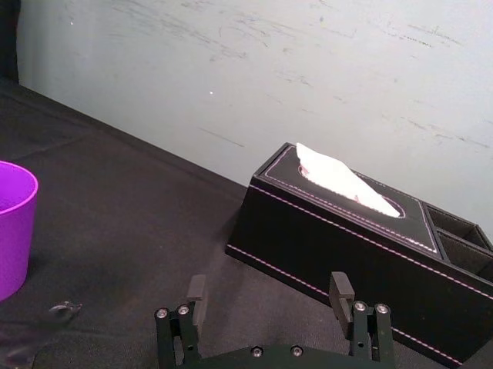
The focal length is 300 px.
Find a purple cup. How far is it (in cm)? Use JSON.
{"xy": [11, 223], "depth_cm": 17.3}
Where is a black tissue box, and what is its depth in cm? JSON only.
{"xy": [347, 231], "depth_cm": 25.6}
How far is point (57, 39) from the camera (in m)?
0.766
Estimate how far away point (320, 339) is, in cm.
25.8
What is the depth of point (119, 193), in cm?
34.4
